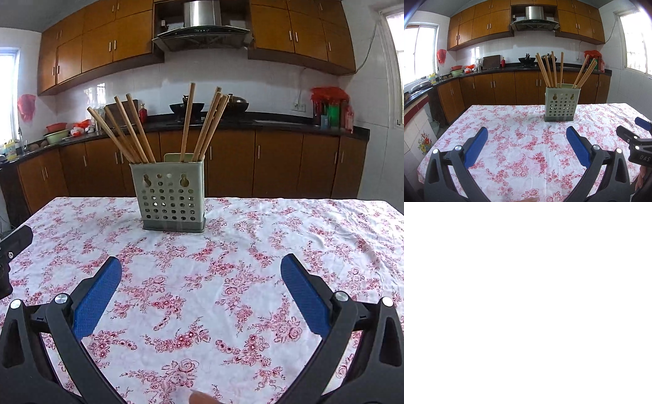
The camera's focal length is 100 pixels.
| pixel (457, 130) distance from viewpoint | 30 cm |
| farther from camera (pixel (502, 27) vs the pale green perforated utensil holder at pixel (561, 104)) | pixel (502, 27) |
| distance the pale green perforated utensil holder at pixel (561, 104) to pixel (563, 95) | 4 cm |
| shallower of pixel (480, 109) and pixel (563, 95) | pixel (563, 95) |
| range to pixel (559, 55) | 178 cm |
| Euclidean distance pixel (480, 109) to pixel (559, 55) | 191 cm |
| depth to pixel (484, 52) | 180 cm |
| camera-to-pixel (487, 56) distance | 184 cm |
